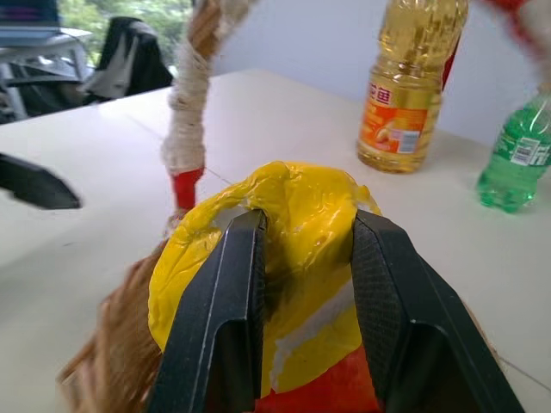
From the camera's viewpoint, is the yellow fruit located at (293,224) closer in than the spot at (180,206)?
Yes.
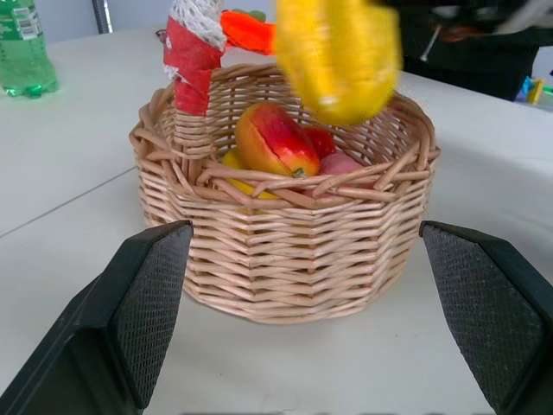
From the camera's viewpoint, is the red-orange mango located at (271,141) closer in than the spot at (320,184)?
No.
